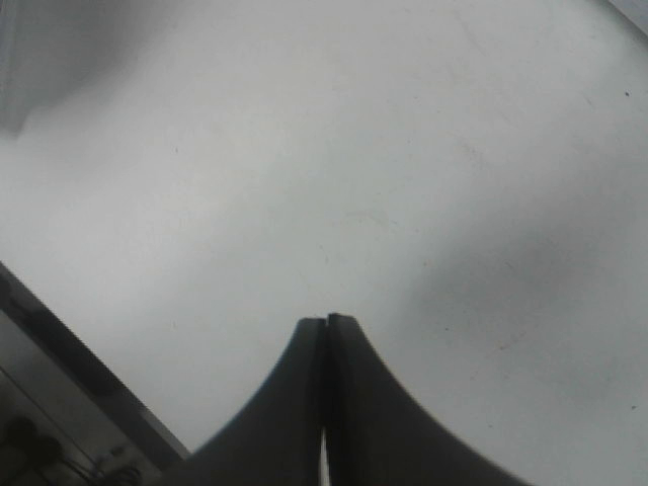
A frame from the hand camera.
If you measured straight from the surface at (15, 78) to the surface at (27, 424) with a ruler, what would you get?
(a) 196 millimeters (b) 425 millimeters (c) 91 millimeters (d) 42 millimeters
(a)
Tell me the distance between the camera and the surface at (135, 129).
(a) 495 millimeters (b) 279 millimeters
(b)
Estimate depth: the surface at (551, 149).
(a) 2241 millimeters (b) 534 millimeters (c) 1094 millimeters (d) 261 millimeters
(d)
